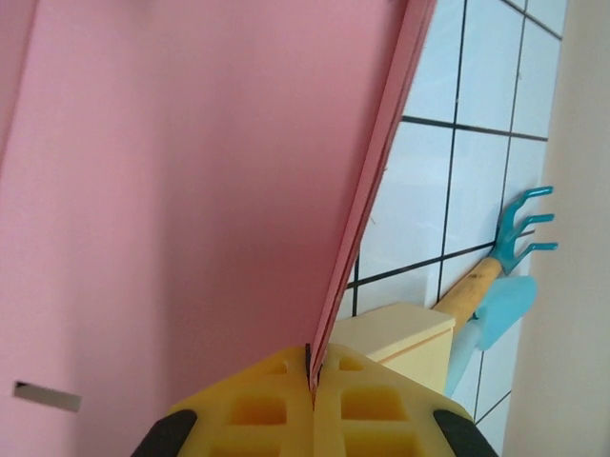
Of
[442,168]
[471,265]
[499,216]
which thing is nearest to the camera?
[442,168]

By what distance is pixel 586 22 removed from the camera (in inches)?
15.27

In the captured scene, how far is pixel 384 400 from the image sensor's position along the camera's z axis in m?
0.069

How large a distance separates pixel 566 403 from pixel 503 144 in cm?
33.2

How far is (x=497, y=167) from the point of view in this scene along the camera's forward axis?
32.9 centimetres

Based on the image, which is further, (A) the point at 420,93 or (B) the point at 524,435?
(B) the point at 524,435

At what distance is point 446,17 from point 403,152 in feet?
0.316

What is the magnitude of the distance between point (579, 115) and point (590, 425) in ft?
1.151

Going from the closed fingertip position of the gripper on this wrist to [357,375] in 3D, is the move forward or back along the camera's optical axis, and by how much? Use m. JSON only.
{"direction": "back", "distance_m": 0.019}

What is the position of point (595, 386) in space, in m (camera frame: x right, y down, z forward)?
(0.329, 0.174, 0.422)

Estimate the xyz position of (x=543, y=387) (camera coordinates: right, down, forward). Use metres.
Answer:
(0.295, 0.192, 0.459)

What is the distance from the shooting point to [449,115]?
0.267 meters

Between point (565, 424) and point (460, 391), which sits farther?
point (565, 424)

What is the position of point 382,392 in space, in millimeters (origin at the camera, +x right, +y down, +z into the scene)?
(14, 30, 69)

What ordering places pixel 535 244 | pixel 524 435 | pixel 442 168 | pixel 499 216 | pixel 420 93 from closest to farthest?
pixel 420 93
pixel 442 168
pixel 499 216
pixel 535 244
pixel 524 435

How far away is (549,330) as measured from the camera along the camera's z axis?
447 mm

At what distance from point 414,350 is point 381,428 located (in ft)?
0.517

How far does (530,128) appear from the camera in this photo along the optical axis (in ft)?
1.199

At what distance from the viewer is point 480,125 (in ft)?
0.981

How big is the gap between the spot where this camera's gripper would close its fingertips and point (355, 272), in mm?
137

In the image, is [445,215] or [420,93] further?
[445,215]

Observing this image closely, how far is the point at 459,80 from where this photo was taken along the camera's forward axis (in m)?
0.268

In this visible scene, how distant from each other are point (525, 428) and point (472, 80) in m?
0.447

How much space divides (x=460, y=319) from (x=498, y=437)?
11.18 inches

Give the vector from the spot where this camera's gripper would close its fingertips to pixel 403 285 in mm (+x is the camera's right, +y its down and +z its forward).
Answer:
(67, 2, 169)

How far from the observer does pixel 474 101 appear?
0.286m

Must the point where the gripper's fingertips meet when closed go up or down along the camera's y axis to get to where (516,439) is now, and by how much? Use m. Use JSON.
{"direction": "down", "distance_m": 0.237}
